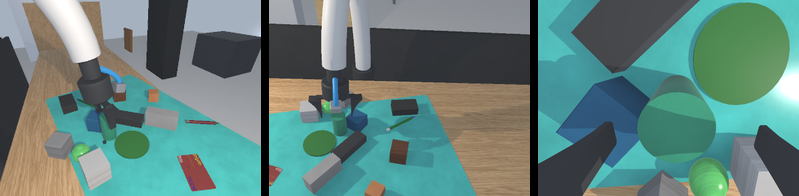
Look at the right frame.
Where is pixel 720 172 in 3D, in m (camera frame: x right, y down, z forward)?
(0.054, 0.075, 0.128)

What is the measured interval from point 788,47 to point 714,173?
0.471ft

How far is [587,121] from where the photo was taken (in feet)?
0.332

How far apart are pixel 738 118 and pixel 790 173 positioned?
4.03 inches

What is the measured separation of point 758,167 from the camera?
0.105m

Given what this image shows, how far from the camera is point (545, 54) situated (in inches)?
5.49

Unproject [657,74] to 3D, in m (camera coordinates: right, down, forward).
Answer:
(-0.010, -0.024, 0.136)

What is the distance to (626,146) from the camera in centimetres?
10.5

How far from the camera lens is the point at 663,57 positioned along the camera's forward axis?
131mm

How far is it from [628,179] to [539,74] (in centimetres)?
15.0

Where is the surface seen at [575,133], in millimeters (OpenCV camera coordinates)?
(-66, 26, 105)

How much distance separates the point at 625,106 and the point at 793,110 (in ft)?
0.589

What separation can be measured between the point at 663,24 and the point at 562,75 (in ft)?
0.374

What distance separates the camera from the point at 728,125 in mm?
146

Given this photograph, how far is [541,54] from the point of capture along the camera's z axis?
0.140 metres

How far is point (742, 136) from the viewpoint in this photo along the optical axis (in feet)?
0.489

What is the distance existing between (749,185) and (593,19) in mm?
189

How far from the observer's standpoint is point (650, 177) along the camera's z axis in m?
0.174
